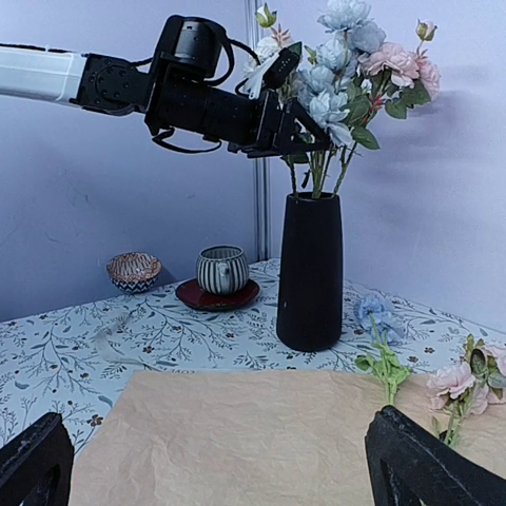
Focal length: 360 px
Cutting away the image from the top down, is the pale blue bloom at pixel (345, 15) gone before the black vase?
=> Yes.
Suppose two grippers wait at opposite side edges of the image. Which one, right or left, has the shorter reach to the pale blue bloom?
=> Right.
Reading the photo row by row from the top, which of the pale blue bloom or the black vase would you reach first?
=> The pale blue bloom.
